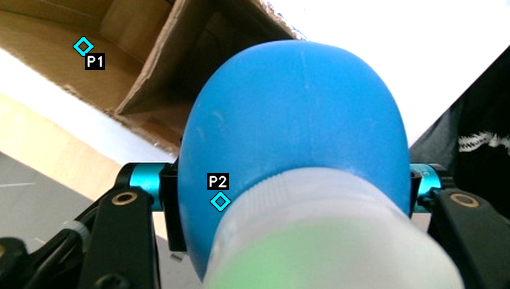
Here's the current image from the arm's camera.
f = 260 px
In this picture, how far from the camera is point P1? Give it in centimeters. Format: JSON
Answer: {"value_cm": 21}
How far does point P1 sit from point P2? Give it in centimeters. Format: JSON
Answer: {"value_cm": 21}
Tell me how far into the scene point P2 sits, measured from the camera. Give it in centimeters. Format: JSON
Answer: {"value_cm": 8}
